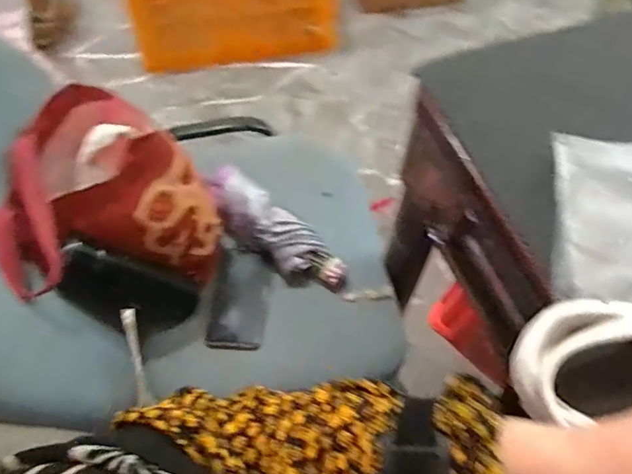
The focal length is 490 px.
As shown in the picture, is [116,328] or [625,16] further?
[116,328]

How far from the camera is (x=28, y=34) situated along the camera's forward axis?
191.8cm

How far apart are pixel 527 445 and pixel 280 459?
0.413 ft

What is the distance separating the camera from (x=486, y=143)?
644 millimetres

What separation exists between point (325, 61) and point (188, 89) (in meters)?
0.498

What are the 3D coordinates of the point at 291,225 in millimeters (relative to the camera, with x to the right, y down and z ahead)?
(-38, -13, 720)

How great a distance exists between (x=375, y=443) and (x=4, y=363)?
0.523 m

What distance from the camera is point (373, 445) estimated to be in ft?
0.824

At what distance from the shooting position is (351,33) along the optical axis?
5.698 feet

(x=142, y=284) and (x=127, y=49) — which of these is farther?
(x=127, y=49)

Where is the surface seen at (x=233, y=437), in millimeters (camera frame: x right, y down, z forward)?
(-48, 117, 272)

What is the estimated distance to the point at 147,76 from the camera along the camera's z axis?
1748 millimetres

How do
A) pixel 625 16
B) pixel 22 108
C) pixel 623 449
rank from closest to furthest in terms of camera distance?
pixel 623 449 < pixel 625 16 < pixel 22 108

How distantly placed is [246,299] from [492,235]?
372mm

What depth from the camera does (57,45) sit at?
1.910 m

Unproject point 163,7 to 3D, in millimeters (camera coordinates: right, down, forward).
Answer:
(-504, -739, 1675)

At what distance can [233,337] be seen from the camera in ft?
2.218

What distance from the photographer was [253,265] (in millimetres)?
733

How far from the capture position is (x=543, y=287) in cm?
39.4

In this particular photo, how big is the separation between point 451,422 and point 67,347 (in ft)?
1.848

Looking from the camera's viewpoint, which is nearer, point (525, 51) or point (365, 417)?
point (365, 417)

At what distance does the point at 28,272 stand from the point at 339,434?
0.418m

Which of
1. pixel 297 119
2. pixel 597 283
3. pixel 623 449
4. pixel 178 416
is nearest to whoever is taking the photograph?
pixel 623 449
